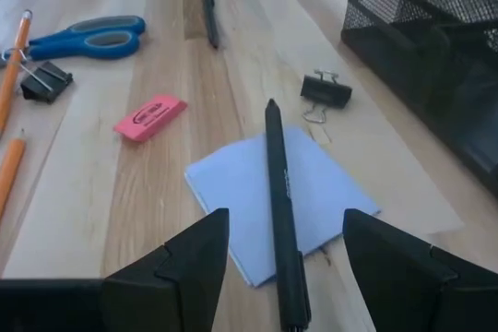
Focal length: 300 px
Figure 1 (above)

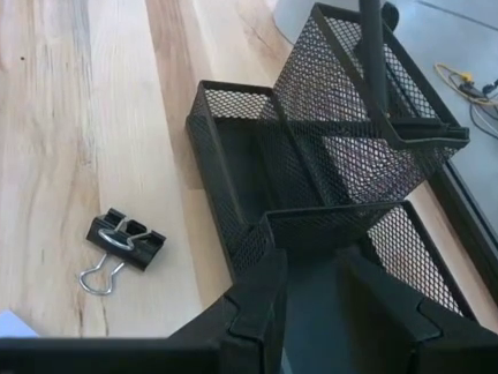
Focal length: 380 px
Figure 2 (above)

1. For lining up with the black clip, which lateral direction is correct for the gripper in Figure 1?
left
